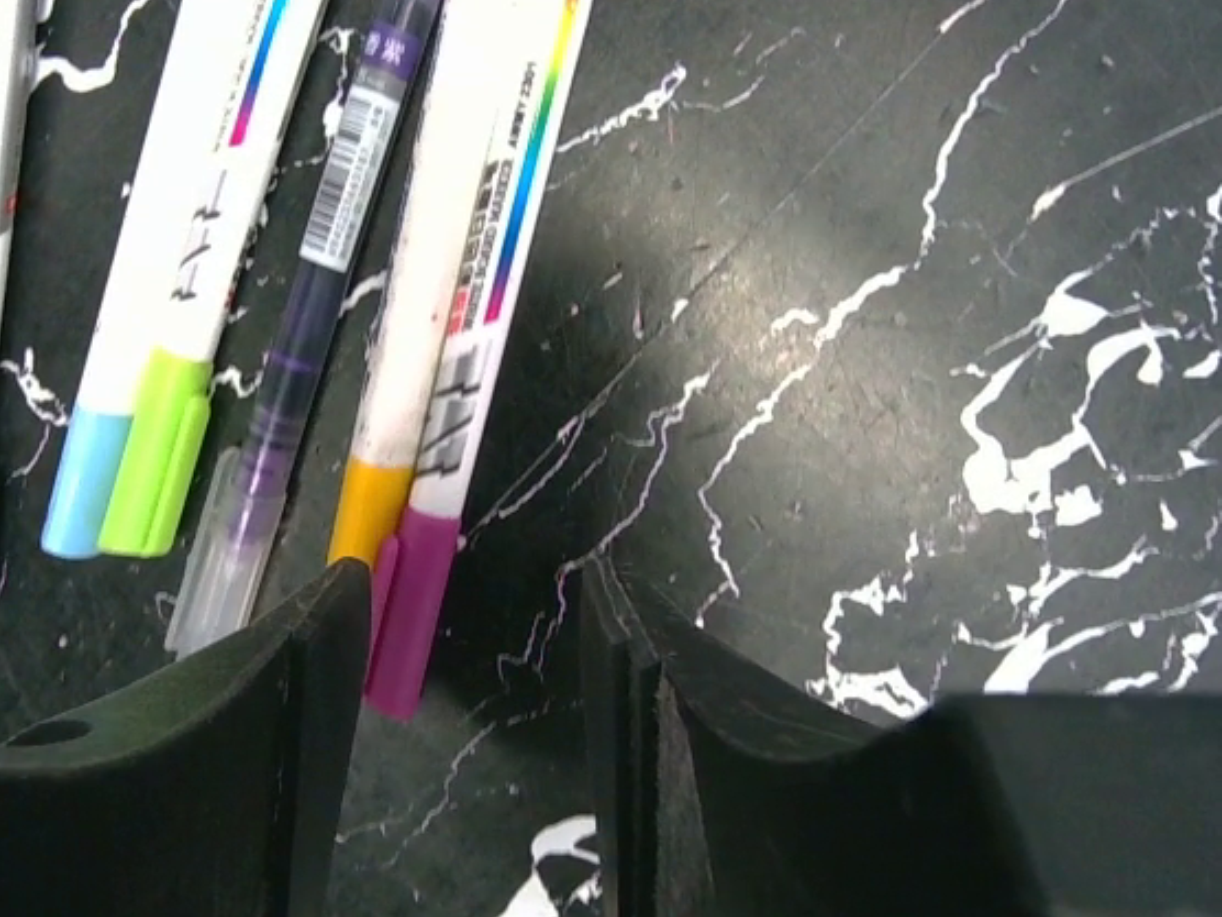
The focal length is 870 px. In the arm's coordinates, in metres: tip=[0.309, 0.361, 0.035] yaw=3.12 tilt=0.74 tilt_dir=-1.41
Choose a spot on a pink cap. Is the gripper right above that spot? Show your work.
Pink cap: pixel (401, 625)
Spot straight below the gripper: (488, 550)
Offset right in the image ≈ -0.015 m
Offset up in the image ≈ -0.013 m
Image right, in the arm's axes = (cos(yaw), sin(yaw)) = (cos(3.12), sin(3.12)) = (-1.000, 0.022)
Image up, in the arm's axes = (-sin(yaw), cos(yaw)) = (-0.022, -1.000)
Move = offset right × image right + offset up × image up = -0.015 × (-1.000, 0.022) + (-0.013) × (-0.022, -1.000) = (0.015, 0.013) m
New position = tip + move = (0.309, 0.361) + (0.015, 0.013) = (0.324, 0.374) m
Distance to move = √(0.015² + 0.013²) = 0.01985 m
Lined up (within 0.02 m)? 0.01985 < 0.02, so yes
